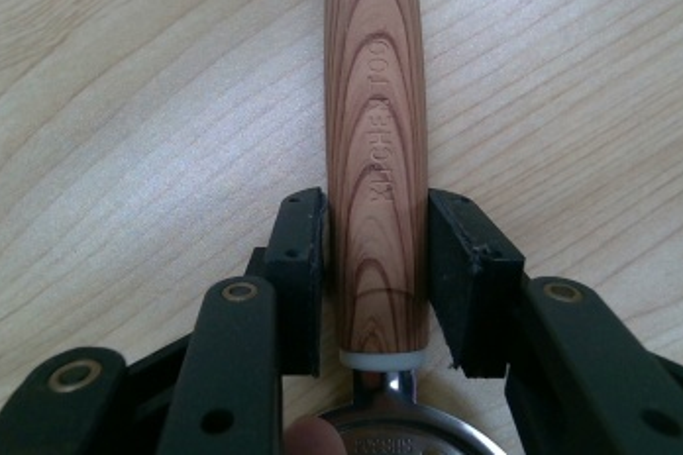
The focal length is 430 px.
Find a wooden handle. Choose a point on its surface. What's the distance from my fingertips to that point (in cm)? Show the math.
Where the fingertips would meet: pixel (369, 227), depth ≈ 11.2 cm
Wooden handle: pixel (375, 126), depth ≈ 8.7 cm
Forward = object depth - fingertip depth = 8.7 - 11.2 = -2.5 cm
Right of the fingertips ≈ -0.1 cm
Down from the fingertips ≈ -2.1 cm
Straight-line distance = sqrt(forward^2 + right^2 + down^2) = sqrt((-2.5)^2 + (-0.1)^2 + (-2.1)^2) = 3.3 cm
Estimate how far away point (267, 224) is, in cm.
11.2
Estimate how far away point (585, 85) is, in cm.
10.9
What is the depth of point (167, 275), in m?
0.113
